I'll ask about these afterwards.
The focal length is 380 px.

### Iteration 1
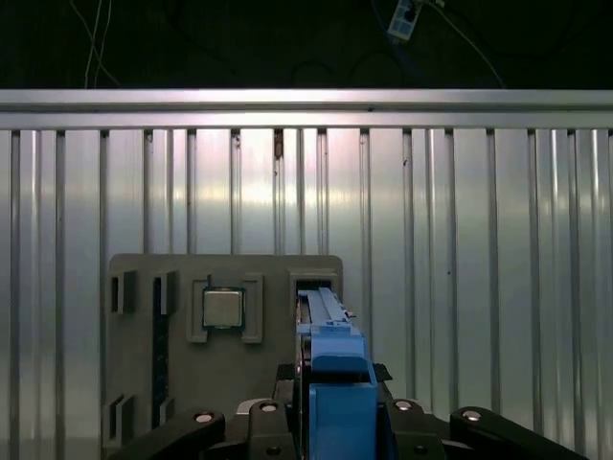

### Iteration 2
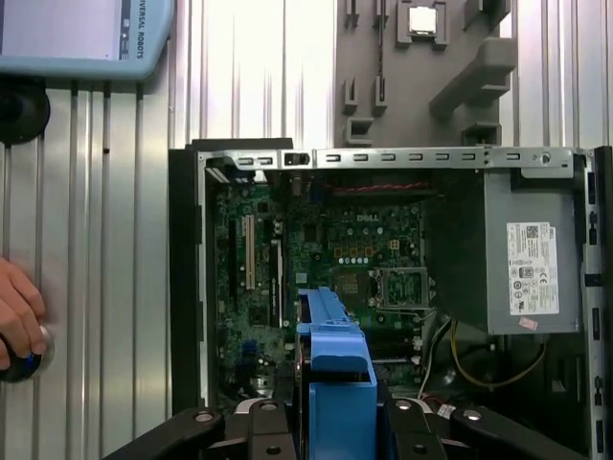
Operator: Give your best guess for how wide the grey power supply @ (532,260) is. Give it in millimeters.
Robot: approx. 149 millimeters
